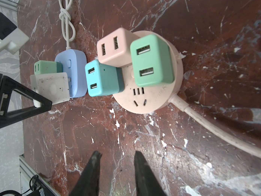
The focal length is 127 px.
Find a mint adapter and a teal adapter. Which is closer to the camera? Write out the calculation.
Mint adapter: at (152, 60), depth ~ 10.4 cm
Teal adapter: at (104, 78), depth ~ 15.0 cm
Compare the depths: 10.4 < 15.0
Closer to the camera: mint adapter
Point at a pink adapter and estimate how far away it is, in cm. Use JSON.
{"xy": [113, 46], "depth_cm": 13.1}
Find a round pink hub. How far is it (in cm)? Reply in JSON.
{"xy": [150, 99], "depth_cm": 15.4}
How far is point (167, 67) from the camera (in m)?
0.113
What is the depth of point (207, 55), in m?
0.141
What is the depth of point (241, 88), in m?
0.124
